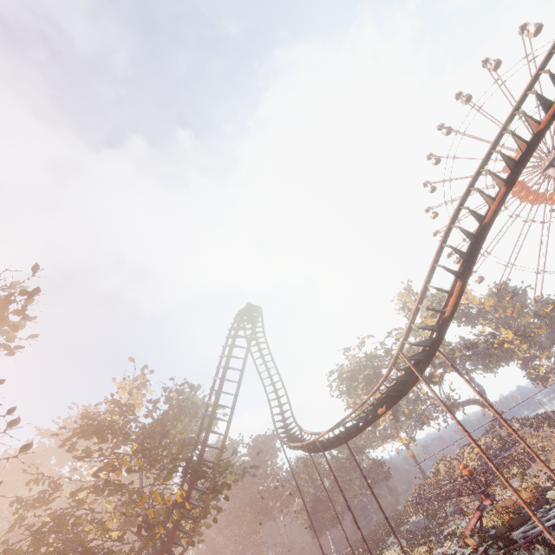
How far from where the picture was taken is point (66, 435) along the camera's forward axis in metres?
53.7

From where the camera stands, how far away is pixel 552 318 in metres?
62.1

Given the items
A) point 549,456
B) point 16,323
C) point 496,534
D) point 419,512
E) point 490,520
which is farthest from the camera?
point 419,512

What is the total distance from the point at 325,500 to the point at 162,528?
47.2m

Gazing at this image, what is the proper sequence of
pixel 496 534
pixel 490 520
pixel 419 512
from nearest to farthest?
pixel 496 534 < pixel 490 520 < pixel 419 512

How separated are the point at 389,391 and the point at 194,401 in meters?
16.5

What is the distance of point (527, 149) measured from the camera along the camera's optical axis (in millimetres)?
11938

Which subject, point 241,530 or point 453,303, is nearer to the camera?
point 453,303

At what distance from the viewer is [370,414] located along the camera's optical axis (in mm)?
17188

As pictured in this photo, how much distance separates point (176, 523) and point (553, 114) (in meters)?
30.3

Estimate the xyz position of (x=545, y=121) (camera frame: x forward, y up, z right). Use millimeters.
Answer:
(11766, 6600, 11380)

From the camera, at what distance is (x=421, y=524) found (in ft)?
126

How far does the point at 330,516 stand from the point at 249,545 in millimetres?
35854

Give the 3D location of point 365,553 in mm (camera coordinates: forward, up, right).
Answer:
(35531, -35365, 11270)

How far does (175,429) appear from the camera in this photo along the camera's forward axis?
25.6m

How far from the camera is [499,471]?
33.1ft

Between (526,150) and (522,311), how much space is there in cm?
7316

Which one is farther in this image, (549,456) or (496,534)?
(549,456)

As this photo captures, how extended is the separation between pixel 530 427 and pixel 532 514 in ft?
155

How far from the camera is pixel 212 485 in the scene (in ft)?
63.3

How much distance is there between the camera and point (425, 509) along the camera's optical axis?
4238cm

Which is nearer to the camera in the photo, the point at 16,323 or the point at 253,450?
the point at 16,323

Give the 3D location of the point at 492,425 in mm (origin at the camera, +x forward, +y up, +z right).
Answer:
(48219, -25692, 37445)
